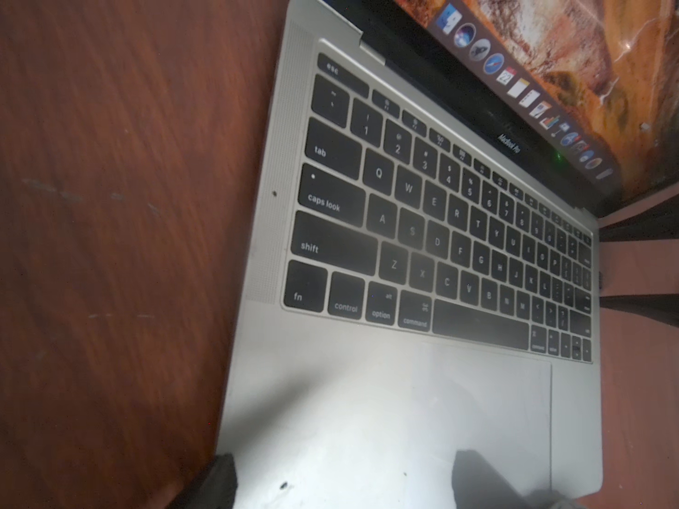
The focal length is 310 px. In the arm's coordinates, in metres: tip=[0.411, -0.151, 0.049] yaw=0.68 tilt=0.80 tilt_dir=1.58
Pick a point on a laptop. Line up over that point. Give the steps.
Laptop: at (342, 410)
Spot straight below the gripper: (308, 437)
Gap right in the picture ≈ 0.015 m
Gap up in the picture ≈ 0.007 m
Picture right, in the arm's axes = (cos(yaw), sin(yaw)) = (cos(0.68), sin(0.68)) = (0.778, 0.629)
Picture up, in the arm's axes = (-sin(yaw), cos(yaw)) = (-0.629, 0.778)
Move = gap right · picture right + gap up · picture up = 0.015 · (0.778, 0.629) + 0.007 · (-0.629, 0.778) = (0.007, 0.015) m
Goal = tip + move = (0.411, -0.151) + (0.007, 0.015) = (0.418, -0.136) m
Distance to move = √(0.007² + 0.015²) = 0.017 m
Lined up to begin with (within 0.02 m)? 0.017 < 0.02, so yes
